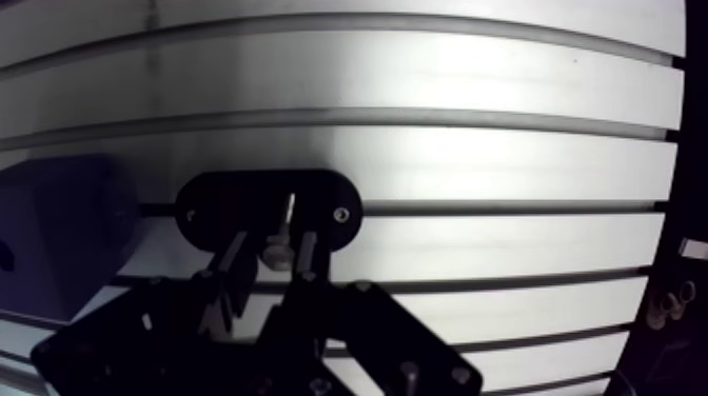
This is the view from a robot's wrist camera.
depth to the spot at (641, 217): 22.2cm
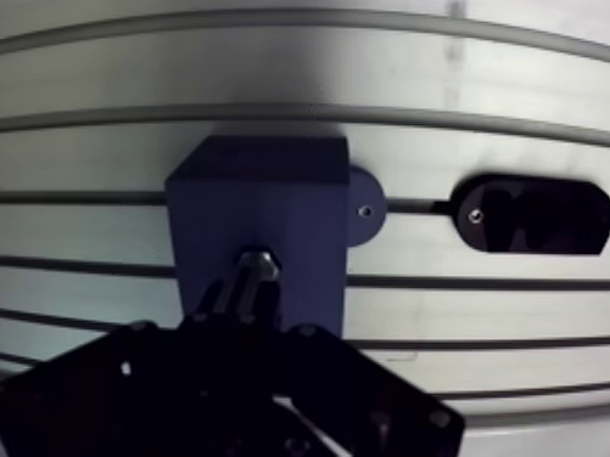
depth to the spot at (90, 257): 28.3cm
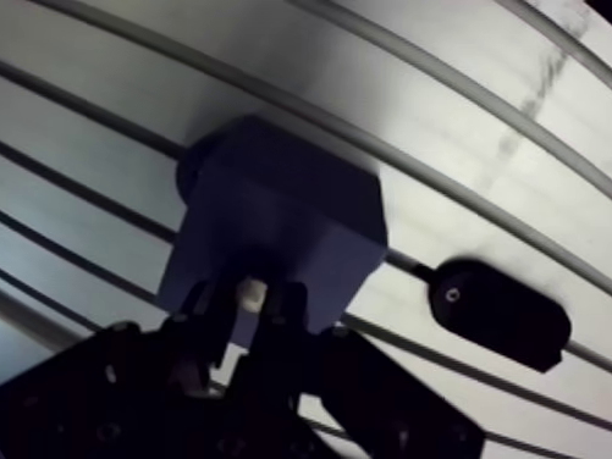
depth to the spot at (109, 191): 25.5cm
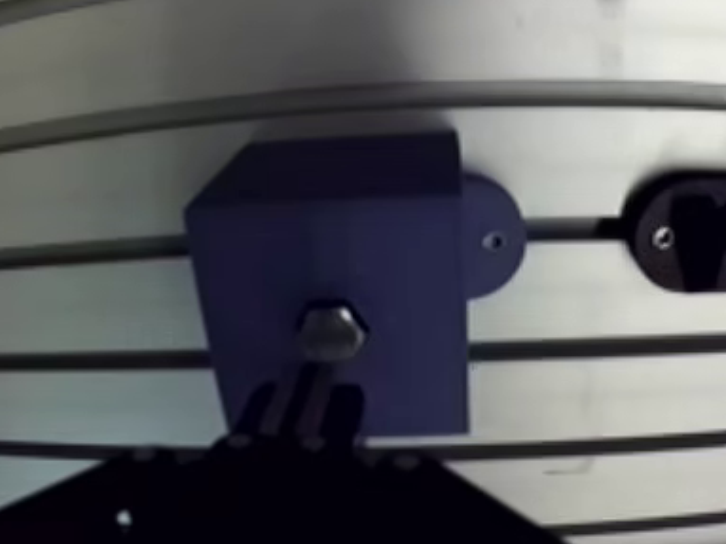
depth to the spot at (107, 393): 30.6cm
